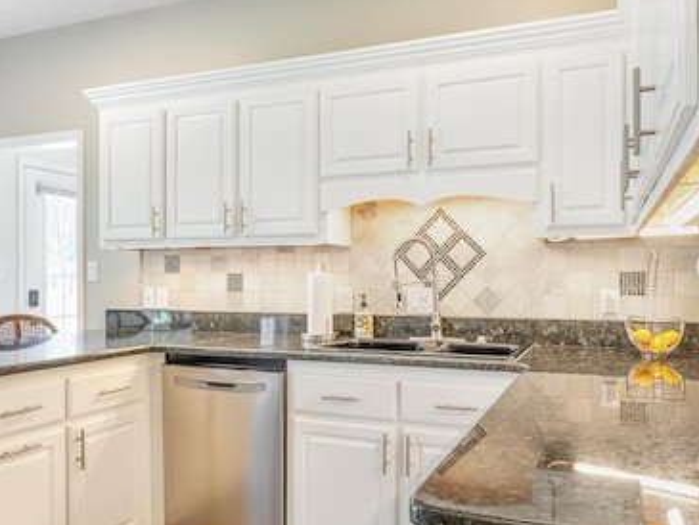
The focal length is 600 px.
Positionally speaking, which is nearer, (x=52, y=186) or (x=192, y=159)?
(x=192, y=159)

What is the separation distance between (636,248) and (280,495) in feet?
5.92

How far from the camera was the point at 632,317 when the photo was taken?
2.35m

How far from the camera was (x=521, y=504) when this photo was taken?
2.33 ft

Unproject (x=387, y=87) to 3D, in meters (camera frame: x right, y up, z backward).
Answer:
(0.17, 0.74, -2.62)

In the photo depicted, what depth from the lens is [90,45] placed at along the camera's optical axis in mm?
3698

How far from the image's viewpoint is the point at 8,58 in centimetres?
392

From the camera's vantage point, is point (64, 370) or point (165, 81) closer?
point (64, 370)

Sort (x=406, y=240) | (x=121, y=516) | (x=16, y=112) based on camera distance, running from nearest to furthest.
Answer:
(x=121, y=516)
(x=406, y=240)
(x=16, y=112)

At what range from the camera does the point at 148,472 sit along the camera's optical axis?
2590 mm

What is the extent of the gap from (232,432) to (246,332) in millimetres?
783

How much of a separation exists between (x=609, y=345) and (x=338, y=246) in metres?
1.30

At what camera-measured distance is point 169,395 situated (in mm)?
2599

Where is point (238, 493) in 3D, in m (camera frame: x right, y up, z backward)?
(-0.46, -0.96, -2.43)

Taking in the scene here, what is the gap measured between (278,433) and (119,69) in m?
2.42

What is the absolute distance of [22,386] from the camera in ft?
6.67

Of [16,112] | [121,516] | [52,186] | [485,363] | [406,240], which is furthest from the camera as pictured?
[52,186]

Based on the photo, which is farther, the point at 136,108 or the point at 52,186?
the point at 52,186

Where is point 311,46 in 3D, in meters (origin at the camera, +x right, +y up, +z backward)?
(-0.19, 1.08, -3.15)

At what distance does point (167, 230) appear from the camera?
306 cm

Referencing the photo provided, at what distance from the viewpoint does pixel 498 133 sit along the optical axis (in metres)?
2.43

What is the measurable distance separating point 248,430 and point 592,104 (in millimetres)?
1847

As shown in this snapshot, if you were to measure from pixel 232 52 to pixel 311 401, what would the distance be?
6.56 ft
